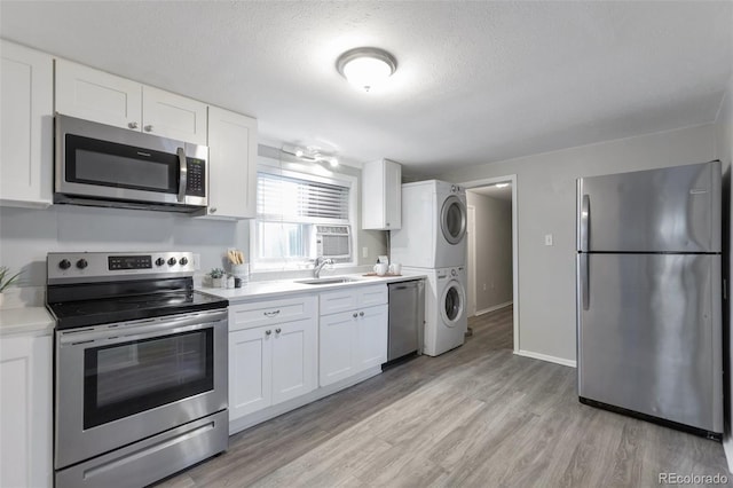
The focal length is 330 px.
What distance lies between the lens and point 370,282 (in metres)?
3.10

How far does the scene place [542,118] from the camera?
262 centimetres

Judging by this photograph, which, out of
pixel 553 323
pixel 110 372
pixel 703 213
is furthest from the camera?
pixel 553 323

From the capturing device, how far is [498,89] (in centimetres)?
214

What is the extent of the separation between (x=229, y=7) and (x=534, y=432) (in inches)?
116

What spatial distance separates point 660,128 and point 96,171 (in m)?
4.22

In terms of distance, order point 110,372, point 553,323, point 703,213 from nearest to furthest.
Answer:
1. point 110,372
2. point 703,213
3. point 553,323

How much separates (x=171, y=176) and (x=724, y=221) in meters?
3.67

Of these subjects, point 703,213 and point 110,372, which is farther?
point 703,213

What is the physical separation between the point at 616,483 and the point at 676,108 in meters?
2.55

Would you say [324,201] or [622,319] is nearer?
[622,319]

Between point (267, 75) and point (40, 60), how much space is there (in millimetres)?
1127

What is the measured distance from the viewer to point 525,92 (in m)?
2.17

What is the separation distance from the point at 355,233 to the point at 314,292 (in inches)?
58.1

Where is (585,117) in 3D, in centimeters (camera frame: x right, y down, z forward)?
(172, -99, 260)

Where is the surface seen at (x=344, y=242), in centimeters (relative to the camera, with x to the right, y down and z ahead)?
(-26, -2, 384)

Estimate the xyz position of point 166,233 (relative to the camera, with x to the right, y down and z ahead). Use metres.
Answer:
(-1.46, -0.08, 2.42)

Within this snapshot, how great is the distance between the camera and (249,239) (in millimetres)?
2912

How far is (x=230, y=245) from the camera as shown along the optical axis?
9.13 feet

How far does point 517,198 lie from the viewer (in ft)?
12.5

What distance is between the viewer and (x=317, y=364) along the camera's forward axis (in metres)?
2.64

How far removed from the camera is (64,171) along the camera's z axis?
175cm
